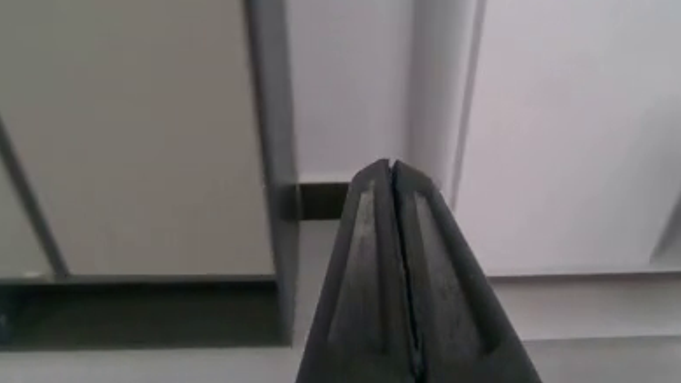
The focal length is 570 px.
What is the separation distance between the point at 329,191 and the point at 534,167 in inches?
17.37

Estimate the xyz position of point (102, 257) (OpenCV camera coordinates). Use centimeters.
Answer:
(-29.1, 8.2, 69.9)

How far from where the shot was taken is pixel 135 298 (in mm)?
858

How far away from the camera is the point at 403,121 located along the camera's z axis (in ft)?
3.084

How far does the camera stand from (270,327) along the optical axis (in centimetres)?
82.2

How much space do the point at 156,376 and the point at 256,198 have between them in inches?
12.70

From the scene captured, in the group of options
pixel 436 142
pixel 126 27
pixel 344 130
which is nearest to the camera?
pixel 126 27

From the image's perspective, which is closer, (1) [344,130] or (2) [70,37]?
(2) [70,37]

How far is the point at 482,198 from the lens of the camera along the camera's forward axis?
0.668 metres

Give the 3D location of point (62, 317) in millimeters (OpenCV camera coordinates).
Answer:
(-407, 185, 832)

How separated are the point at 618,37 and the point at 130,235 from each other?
0.573 m

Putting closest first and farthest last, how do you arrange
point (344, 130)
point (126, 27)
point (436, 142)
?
point (126, 27) → point (436, 142) → point (344, 130)

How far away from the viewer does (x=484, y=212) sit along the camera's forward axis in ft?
2.232

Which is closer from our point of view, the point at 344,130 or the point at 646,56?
the point at 646,56

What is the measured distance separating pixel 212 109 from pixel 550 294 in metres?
0.562

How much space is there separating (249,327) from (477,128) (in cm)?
43.9

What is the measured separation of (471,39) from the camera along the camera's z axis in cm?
55.8

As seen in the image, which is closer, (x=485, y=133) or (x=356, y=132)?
(x=485, y=133)

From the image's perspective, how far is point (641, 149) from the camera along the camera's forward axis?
2.085 ft

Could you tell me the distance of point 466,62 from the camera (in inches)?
22.55

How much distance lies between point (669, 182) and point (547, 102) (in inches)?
7.91

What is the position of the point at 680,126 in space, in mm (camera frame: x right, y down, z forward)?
(372, -71, 620)

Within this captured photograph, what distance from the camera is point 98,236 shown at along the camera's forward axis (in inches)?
26.76
